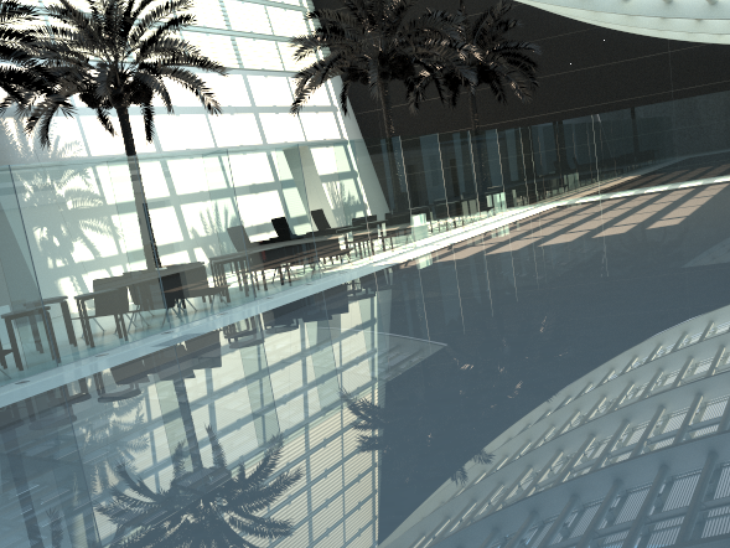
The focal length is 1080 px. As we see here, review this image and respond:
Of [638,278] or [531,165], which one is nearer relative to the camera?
[638,278]

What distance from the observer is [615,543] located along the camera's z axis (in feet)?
15.7

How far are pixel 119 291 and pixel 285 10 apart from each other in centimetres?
2584

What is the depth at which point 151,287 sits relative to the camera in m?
16.9

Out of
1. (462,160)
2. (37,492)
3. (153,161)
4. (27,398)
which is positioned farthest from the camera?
(462,160)

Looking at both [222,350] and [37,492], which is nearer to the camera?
[37,492]

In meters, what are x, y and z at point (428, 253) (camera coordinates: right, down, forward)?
(1.43, -0.42, 25.14)

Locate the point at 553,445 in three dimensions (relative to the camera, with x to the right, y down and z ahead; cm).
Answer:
(117, 106, 666)

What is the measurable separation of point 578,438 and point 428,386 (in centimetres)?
266

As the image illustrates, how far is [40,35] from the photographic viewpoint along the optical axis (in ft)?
88.9

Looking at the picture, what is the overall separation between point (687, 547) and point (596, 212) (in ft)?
85.2

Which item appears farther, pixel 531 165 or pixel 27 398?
pixel 531 165

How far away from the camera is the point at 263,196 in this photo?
20620 mm

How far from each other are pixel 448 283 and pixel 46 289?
6.37 metres

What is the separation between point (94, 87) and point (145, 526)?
18875 mm

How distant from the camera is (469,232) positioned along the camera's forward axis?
99.0 feet

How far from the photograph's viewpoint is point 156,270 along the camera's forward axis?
56.1 ft

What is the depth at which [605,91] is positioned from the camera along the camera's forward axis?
39.1m

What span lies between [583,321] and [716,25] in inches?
876

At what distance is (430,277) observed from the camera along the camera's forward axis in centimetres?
1929

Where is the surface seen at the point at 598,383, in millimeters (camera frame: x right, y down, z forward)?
(1782, 831, 8269)

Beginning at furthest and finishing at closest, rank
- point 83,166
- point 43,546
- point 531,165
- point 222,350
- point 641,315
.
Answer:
point 531,165 → point 83,166 → point 222,350 → point 641,315 → point 43,546

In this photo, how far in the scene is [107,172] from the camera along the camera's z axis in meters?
16.3
